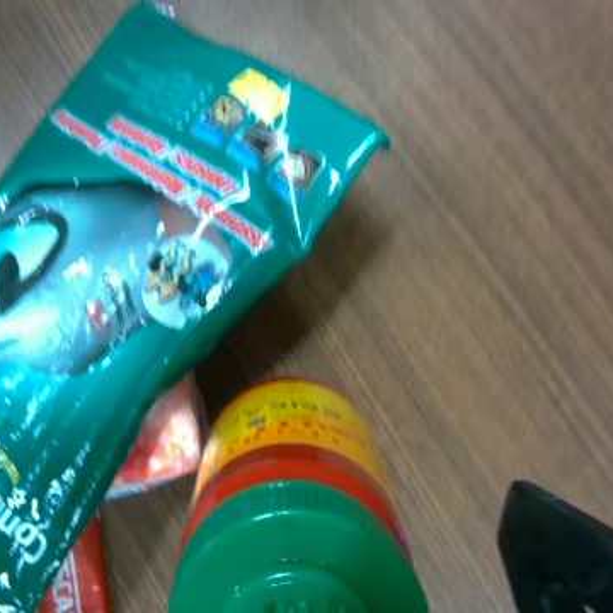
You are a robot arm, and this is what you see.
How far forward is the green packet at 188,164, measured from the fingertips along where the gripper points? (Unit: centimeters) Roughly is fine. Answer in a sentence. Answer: In the pointing direction, the distance still to close between the jaws and the green packet at 188,164 is 13 centimeters.
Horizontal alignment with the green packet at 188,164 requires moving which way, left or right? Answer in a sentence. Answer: The side of the gripper that the green packet at 188,164 is on is the left.
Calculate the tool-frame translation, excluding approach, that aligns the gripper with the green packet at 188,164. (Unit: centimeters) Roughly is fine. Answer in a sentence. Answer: Aligning the claw with the green packet at 188,164 in the gripper frame takes 2 centimeters left and 3 centimeters up.
